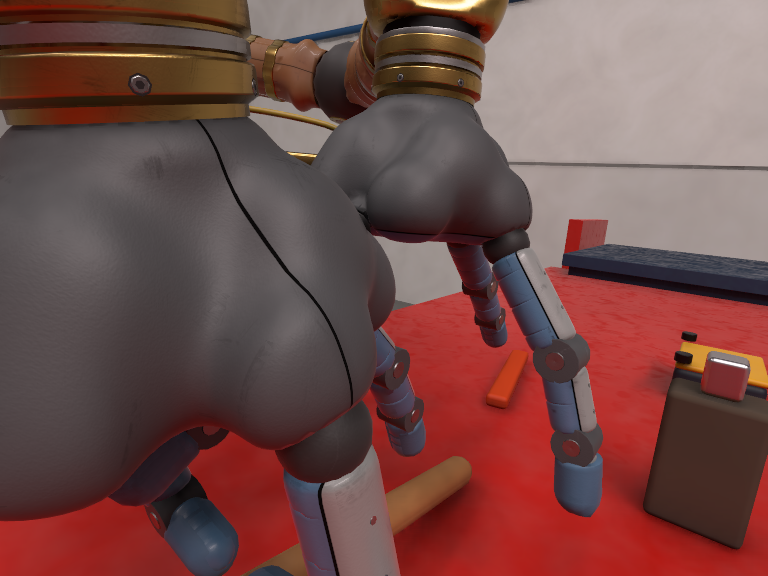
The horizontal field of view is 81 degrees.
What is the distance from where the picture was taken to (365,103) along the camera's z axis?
57.2cm

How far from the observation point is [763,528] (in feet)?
1.080

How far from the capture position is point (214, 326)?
0.301 feet

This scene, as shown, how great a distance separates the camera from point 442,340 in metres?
0.708

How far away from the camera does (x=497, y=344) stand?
387 millimetres

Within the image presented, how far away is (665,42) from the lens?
2.508 meters

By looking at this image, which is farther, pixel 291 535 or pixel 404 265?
pixel 404 265

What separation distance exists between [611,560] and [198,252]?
1.069 ft

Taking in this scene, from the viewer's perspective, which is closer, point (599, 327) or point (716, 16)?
point (599, 327)

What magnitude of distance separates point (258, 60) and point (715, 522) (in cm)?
69.0

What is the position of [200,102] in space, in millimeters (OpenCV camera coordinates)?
(-40, -40, 97)

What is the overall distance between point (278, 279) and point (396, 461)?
0.322 meters

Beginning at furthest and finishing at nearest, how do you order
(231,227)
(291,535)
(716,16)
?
1. (716,16)
2. (291,535)
3. (231,227)

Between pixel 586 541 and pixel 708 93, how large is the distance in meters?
2.937

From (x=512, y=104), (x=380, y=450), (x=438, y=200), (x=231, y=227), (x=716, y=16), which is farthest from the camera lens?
(x=512, y=104)

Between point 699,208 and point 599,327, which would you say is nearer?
point 599,327

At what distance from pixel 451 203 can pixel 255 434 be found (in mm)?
141

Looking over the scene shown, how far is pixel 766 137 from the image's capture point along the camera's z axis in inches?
90.71

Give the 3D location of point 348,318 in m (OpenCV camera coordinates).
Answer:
(-0.008, 0.007, 0.097)

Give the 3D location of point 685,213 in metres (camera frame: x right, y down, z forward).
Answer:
(1.726, -0.427, 2.558)

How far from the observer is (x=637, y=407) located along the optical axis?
518mm

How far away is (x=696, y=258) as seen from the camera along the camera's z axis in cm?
165.1

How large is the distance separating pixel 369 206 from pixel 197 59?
115 millimetres
